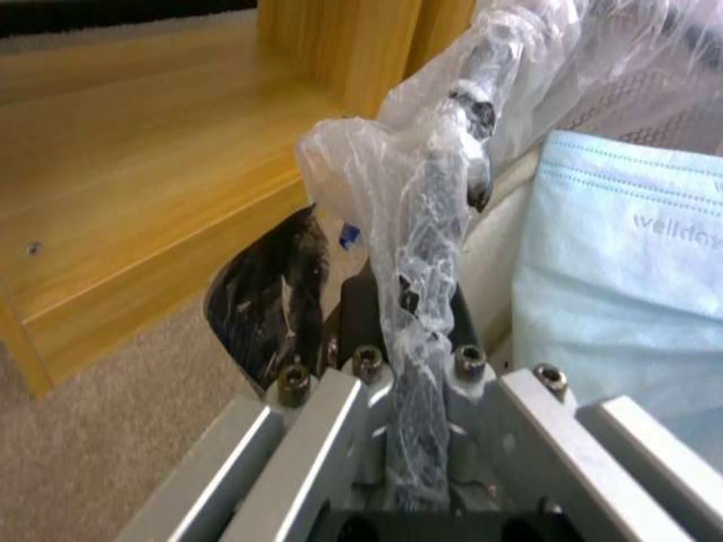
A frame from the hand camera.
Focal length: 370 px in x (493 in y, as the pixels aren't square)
1. Tell me if the point at (99, 28) is nearer to the camera than 40 centimetres. Answer yes or no.
no
2. Distance of the point at (31, 121) relative to the mask @ (624, 263)?
63.6 centimetres
3. how far behind the point at (473, 374), depth-wise, is the mask @ (624, 263)?
5.1 centimetres
4. Judging from the image, how far is the point at (358, 391) from the point at (99, 28)?
101.5 centimetres
5. Compare the depth of the point at (358, 391) and the point at (632, 498). Which is farther?
the point at (358, 391)
